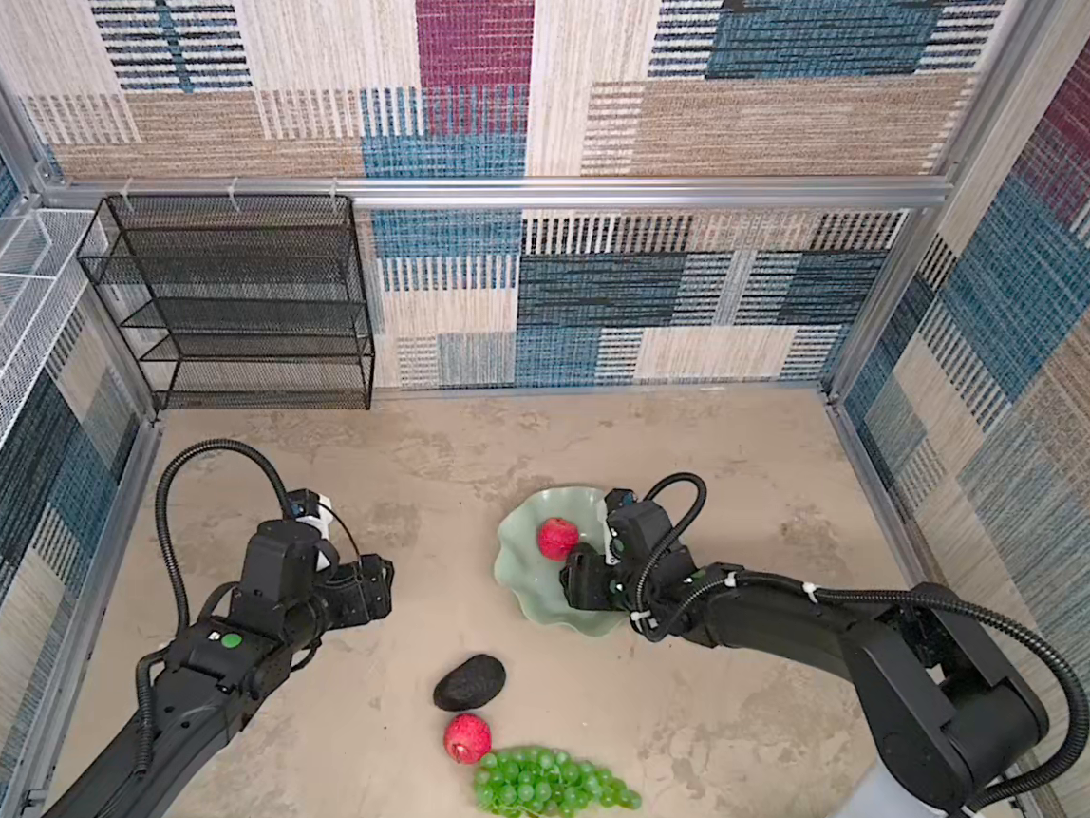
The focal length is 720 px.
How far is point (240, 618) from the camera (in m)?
0.621
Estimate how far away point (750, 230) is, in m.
1.053
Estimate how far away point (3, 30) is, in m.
0.818
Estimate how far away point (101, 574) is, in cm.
106.8
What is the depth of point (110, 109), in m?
0.885
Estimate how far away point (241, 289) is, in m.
1.114
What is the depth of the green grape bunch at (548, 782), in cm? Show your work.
Endpoints: (473, 782), (622, 782)
Real span ~ 17.1 cm
Span in pixels = 622 - 473 = 149 px
Distance = focal length * real span / span in pixels = 720 * 17.1 / 149 = 82.6 cm
